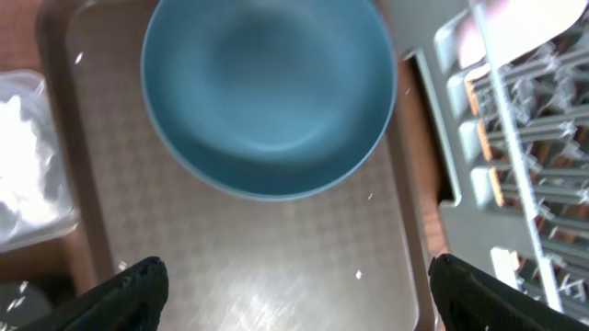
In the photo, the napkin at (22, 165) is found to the left of the gripper.
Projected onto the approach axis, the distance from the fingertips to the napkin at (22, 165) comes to 13.2 centimeters.
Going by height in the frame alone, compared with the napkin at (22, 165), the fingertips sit lower.
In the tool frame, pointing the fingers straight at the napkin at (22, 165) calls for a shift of 20.9 centimeters left and 2.7 centimeters down.
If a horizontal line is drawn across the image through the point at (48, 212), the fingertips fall below it.
